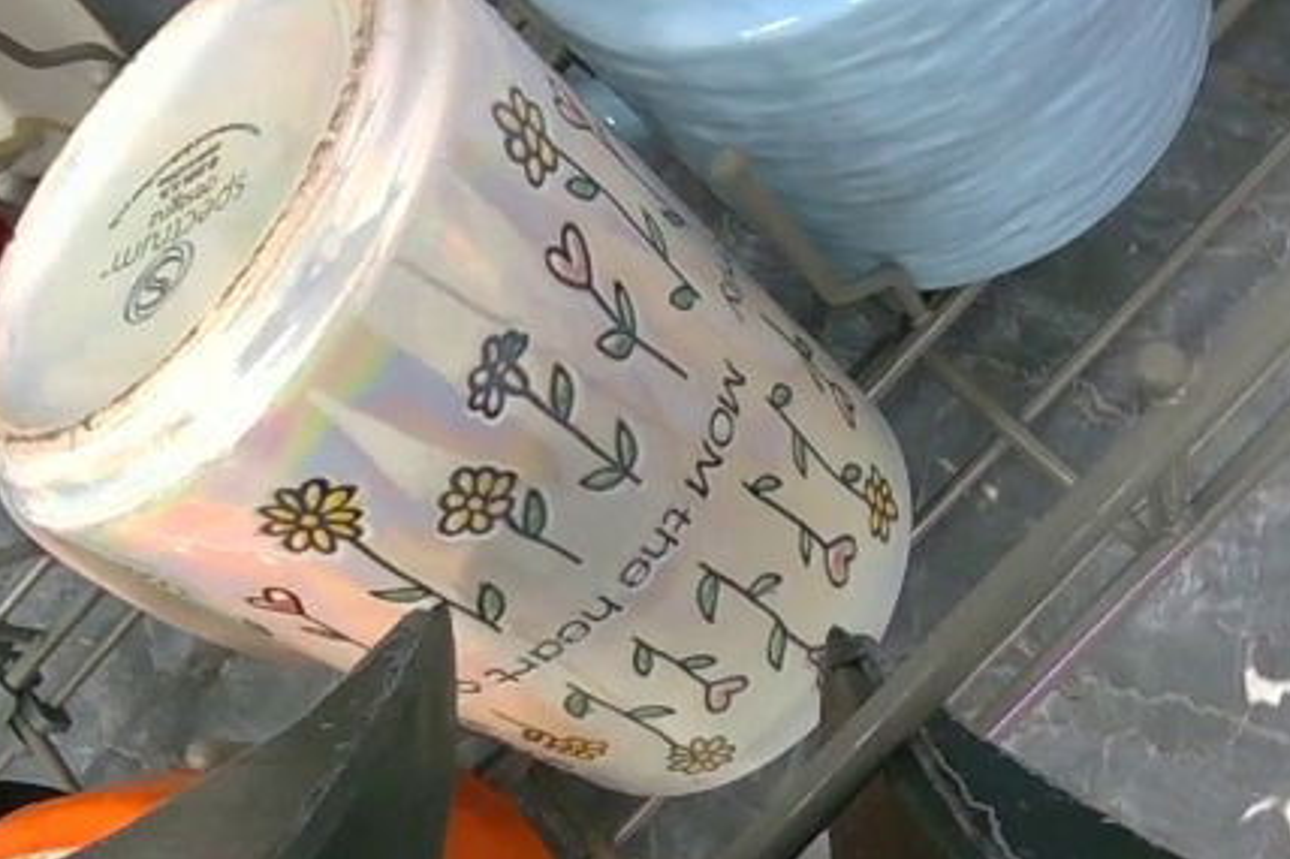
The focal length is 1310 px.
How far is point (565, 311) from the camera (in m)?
0.160
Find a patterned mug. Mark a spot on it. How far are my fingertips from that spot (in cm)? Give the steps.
Where the fingertips would meet: at (642, 655), depth ≈ 15.0 cm
Patterned mug: at (393, 375), depth ≈ 14.6 cm
Ahead = object depth - fingertip depth = 14.6 - 15.0 = -0.4 cm
Right of the fingertips ≈ -2.8 cm
Down from the fingertips ≈ -3.2 cm
Distance = sqrt(ahead^2 + right^2 + down^2) = sqrt((-0.4)^2 + (-2.8)^2 + (-3.2)^2) = 4.3 cm
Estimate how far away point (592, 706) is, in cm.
19.5
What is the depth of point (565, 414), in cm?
16.3
